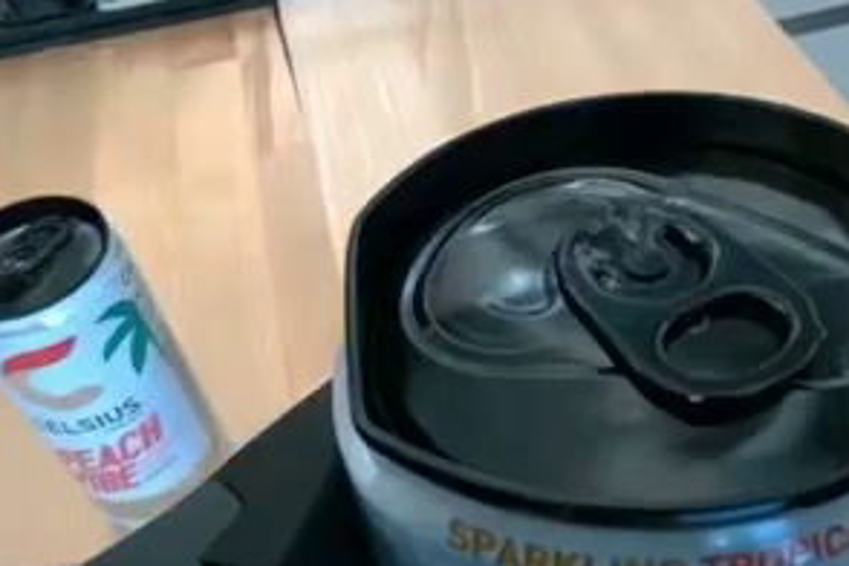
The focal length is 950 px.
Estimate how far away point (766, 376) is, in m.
0.07
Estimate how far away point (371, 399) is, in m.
0.08
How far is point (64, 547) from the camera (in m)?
0.40
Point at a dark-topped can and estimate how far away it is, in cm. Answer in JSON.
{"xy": [662, 391], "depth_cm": 7.6}
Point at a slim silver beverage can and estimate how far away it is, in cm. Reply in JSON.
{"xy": [41, 290], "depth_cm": 29.3}
